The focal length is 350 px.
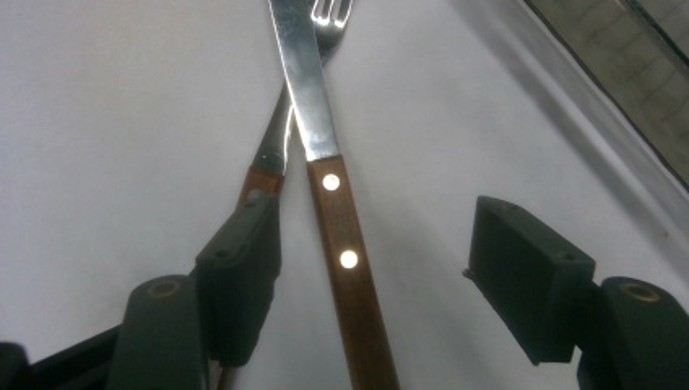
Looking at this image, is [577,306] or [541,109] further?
[541,109]

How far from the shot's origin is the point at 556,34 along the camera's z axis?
0.137m

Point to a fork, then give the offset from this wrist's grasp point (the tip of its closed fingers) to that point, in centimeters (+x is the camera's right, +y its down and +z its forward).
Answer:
[277,147], offset (-3.4, -2.5, 2.0)

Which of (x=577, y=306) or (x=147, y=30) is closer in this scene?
(x=577, y=306)

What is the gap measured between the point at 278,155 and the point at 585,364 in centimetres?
10.7

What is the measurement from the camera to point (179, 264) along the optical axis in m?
0.134

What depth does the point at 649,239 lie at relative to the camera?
0.136 m

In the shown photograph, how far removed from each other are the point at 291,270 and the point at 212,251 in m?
0.067

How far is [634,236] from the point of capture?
0.445 feet

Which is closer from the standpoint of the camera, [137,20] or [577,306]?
[577,306]

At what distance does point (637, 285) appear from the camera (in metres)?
0.064

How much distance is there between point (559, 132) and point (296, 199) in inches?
4.20

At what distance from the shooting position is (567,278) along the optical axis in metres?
0.065

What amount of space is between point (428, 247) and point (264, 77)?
0.304 feet

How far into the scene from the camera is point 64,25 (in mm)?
141

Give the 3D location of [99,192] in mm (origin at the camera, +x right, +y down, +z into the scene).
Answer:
(-95, -1, 136)

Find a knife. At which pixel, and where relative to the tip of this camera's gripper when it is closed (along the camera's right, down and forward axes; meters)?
(350, 260), offset (-0.007, 0.016, 0.011)

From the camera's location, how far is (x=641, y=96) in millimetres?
124

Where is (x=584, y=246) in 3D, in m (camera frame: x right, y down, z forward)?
(0.093, 0.020, 0.135)
